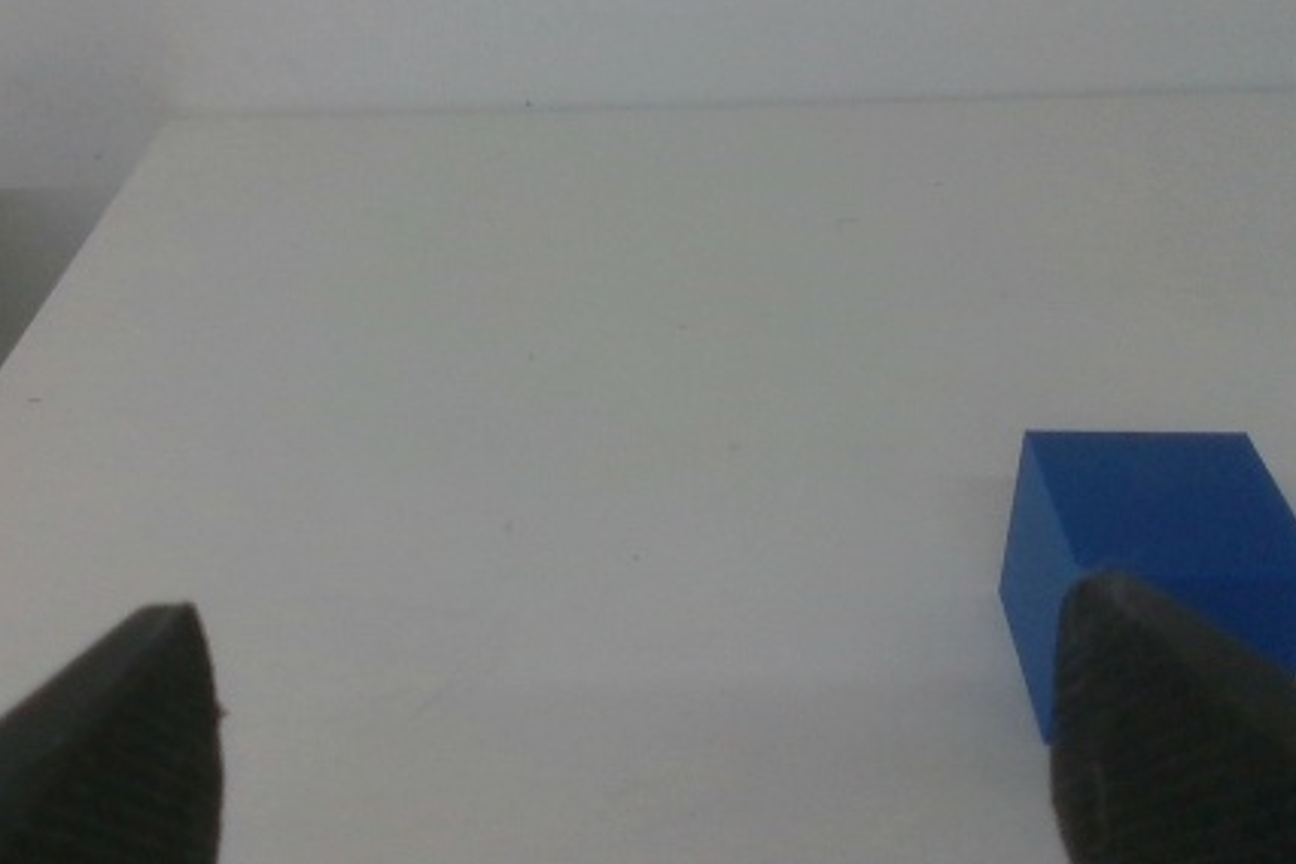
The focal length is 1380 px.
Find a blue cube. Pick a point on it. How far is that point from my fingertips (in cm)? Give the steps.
Where the fingertips would meet: at (646, 696), depth ≈ 11.9 cm
Blue cube: at (1160, 506), depth ≈ 29.8 cm
Ahead = object depth − fingertip depth = 29.8 − 11.9 = 17.9 cm
Right of the fingertips ≈ 11.7 cm
Down from the fingertips ≈ 0.5 cm
Straight-line distance = √(ahead² + right² + down²) = √(17.9² + 11.7² + 0.5²) = 21.4 cm
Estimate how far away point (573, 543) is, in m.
0.379
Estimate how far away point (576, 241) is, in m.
0.527
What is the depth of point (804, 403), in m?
0.432
